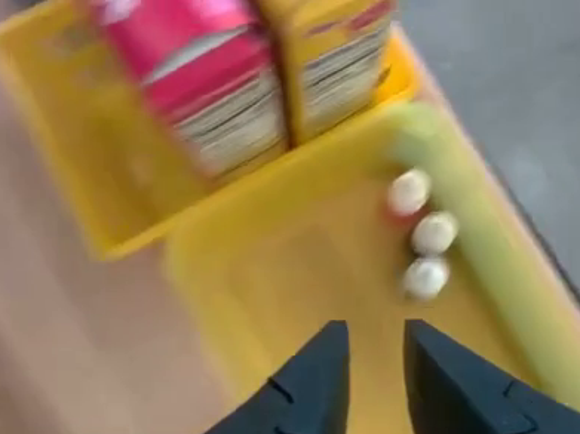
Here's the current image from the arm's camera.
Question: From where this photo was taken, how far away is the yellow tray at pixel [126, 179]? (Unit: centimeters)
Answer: 24.2 cm

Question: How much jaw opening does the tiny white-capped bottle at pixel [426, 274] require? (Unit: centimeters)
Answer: 2.0 cm

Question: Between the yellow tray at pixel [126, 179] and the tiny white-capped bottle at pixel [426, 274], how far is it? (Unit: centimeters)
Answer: 15.6 cm

